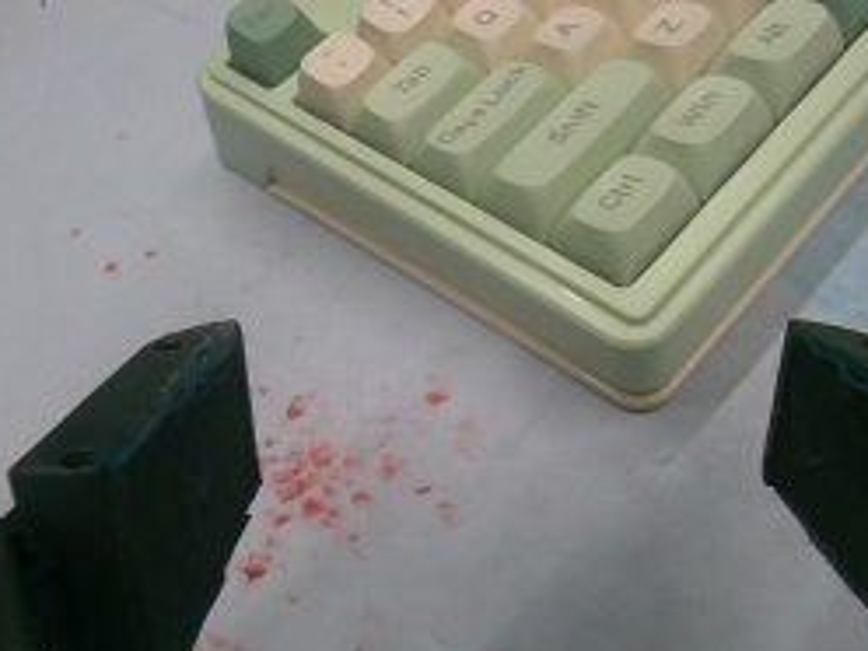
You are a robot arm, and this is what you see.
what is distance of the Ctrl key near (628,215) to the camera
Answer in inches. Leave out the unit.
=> 5.2
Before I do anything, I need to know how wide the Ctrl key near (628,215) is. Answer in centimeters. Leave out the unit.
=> 2.2
